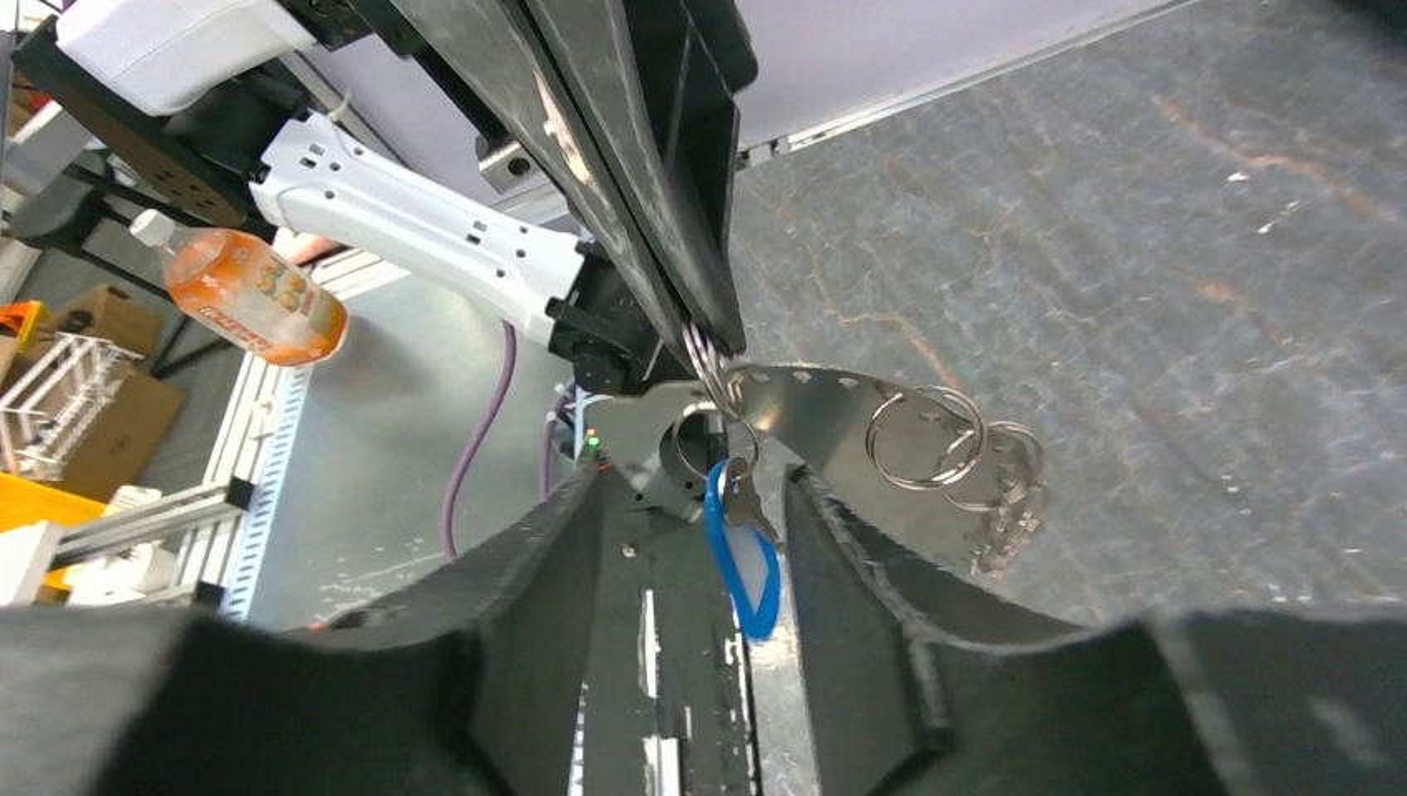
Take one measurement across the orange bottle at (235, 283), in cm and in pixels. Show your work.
Actual span ≈ 9.8 cm
Edges: (208, 325), (263, 242)
Span in pixels = sqrt((263 - 208)^2 + (325 - 242)^2) = 100 px
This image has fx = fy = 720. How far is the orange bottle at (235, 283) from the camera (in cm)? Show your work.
Distance = focal length * actual span / span in pixels = 720 * 9.8 / 100 = 70.6 cm
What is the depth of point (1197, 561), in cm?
38.5
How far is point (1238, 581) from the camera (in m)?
0.37
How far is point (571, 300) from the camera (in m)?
0.45
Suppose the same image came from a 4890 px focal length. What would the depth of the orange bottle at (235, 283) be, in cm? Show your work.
Distance = focal length * actual span / span in pixels = 4890 * 9.8 / 100 = 479.2 cm
